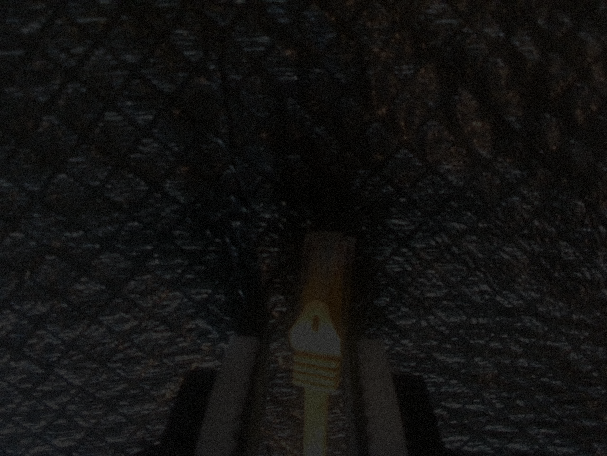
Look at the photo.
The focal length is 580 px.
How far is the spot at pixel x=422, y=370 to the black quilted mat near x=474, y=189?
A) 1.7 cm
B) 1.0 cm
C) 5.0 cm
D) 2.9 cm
C) 5.0 cm

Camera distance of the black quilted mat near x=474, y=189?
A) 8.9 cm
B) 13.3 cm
B) 13.3 cm

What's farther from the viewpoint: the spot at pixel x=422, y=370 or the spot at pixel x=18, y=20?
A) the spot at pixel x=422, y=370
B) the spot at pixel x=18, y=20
A) the spot at pixel x=422, y=370

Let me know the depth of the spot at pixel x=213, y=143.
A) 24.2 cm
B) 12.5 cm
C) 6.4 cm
B) 12.5 cm

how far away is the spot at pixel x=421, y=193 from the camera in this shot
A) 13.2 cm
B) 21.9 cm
A) 13.2 cm

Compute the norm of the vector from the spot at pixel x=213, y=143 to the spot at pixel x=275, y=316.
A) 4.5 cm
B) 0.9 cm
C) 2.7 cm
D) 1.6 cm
A) 4.5 cm

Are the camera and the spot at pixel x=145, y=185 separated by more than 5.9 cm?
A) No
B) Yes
B) Yes

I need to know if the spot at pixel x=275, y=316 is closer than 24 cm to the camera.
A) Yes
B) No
A) Yes

